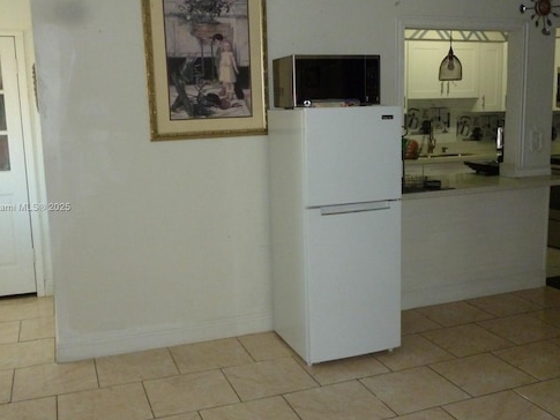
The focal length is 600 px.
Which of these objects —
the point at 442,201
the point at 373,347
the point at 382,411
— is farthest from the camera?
the point at 442,201

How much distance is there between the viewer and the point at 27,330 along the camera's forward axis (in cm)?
401

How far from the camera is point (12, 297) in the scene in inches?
185

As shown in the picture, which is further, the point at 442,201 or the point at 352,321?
the point at 442,201

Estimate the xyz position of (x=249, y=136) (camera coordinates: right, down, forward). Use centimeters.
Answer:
(-18, -44, 364)

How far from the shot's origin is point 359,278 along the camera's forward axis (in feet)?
10.8

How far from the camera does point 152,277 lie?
3584 mm

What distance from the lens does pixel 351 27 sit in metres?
3.75

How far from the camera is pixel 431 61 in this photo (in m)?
5.94

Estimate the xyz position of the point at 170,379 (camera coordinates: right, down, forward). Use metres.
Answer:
(-0.59, 0.91, 3.25)

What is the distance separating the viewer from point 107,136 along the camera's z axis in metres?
3.37

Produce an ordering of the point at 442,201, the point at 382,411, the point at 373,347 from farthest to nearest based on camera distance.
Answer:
the point at 442,201 → the point at 373,347 → the point at 382,411

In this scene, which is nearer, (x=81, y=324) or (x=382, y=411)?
(x=382, y=411)

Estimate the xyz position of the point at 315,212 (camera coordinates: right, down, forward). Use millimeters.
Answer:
(189, 15, 3169)

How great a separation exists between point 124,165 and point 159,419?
55.4 inches

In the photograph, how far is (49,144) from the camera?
129 inches

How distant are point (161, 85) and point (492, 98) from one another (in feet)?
13.6

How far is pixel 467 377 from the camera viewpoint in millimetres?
3156

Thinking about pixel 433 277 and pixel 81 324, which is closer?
pixel 81 324

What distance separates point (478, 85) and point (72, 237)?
4541mm

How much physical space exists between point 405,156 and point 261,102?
175 centimetres

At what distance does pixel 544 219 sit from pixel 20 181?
395cm

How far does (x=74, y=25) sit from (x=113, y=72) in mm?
304
